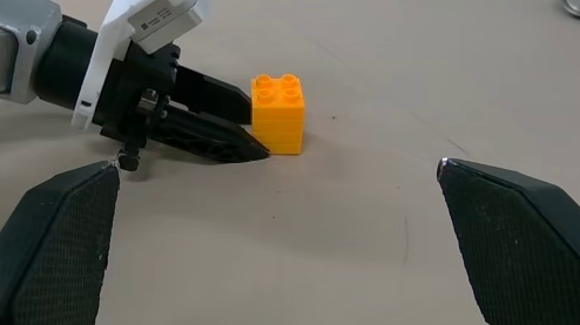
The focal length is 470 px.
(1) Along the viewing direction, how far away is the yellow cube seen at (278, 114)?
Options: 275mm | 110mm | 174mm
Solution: 275mm
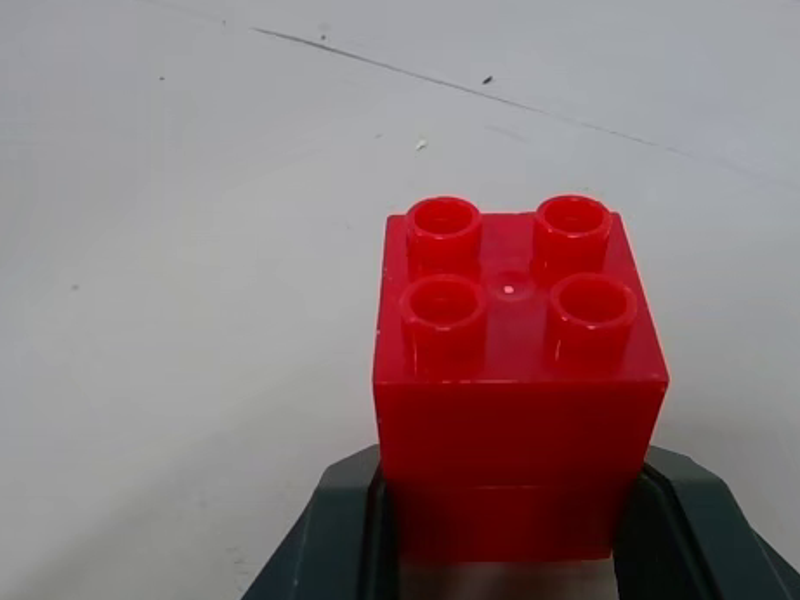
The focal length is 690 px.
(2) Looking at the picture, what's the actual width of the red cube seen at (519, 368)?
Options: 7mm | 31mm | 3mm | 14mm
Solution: 31mm
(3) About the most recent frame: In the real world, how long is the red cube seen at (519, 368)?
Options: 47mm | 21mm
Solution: 47mm
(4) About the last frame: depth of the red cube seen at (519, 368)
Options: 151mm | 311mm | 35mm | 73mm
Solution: 73mm
